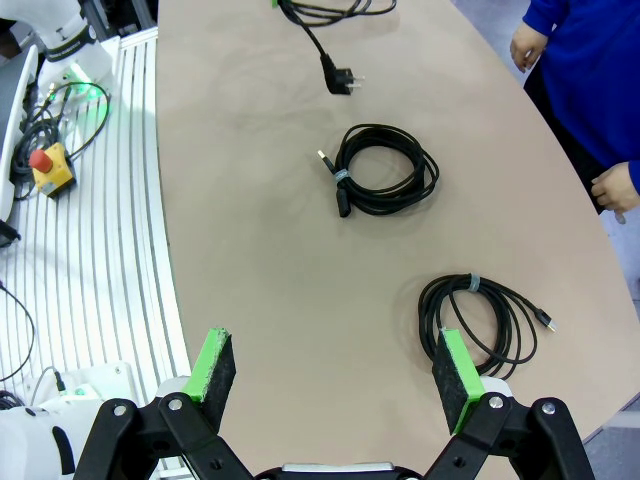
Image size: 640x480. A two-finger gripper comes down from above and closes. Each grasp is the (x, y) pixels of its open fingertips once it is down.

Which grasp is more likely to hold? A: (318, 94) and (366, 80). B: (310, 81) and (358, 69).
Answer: B

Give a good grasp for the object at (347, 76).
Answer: [[311, 78], [344, 64]]

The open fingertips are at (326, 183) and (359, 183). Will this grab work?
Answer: Yes

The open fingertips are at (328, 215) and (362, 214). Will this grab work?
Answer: No

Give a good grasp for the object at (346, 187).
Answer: [[397, 174], [441, 189]]

